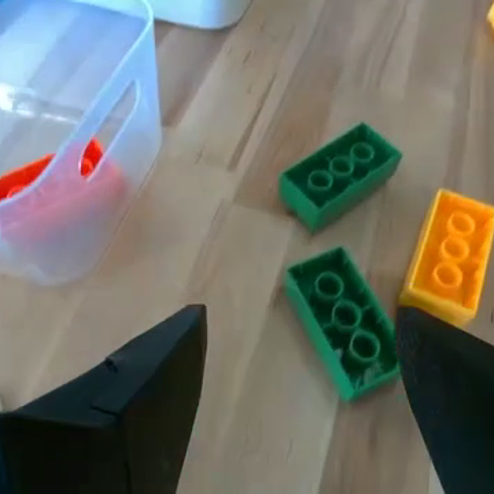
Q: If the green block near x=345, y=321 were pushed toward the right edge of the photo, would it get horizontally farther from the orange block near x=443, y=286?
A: No.
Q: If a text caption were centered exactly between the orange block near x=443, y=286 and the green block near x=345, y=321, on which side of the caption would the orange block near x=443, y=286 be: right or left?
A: Right.
